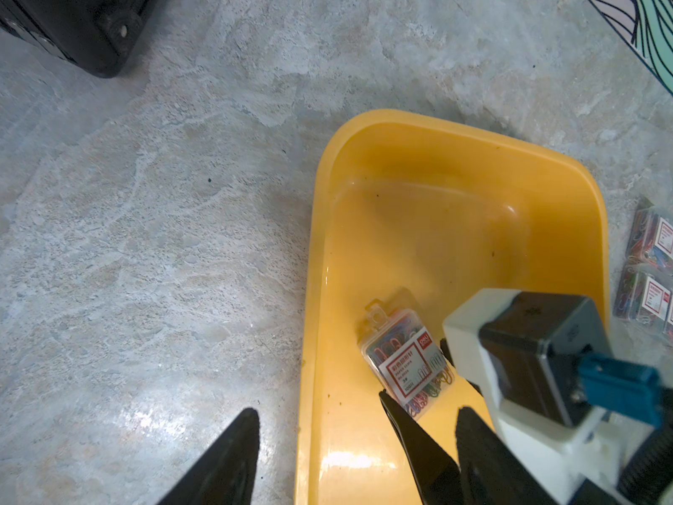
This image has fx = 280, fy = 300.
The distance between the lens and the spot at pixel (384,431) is 23.4 cm.
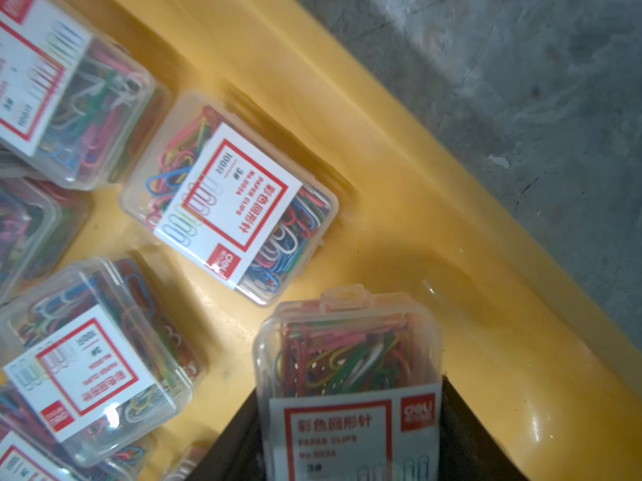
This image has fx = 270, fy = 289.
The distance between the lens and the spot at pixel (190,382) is 12.6 cm.
